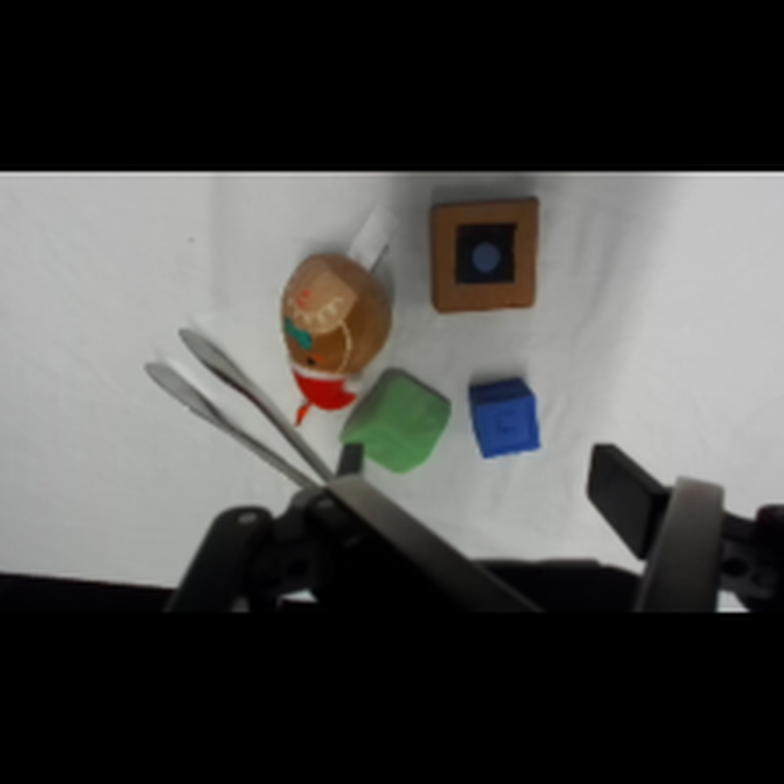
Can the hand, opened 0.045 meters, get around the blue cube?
No

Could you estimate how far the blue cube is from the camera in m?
0.399

